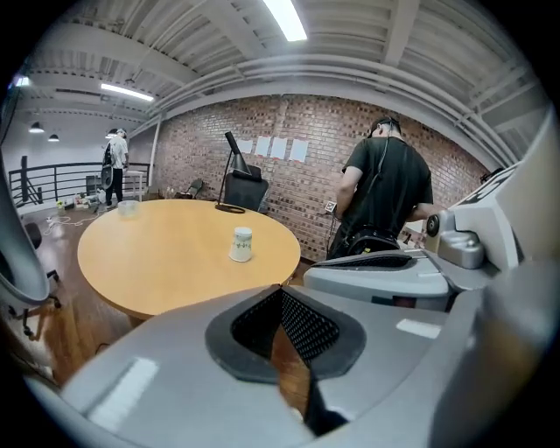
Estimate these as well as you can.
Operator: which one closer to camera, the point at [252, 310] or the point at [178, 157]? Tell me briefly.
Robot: I'd say the point at [252, 310].
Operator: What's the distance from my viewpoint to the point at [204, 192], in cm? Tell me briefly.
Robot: 235cm.
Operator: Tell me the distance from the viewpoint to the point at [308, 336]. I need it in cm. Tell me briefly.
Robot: Close to 7cm.
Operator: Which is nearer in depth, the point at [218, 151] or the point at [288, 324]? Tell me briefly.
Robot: The point at [288, 324] is closer to the camera.
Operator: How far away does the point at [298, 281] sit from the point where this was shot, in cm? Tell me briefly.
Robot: About 144cm from the camera.
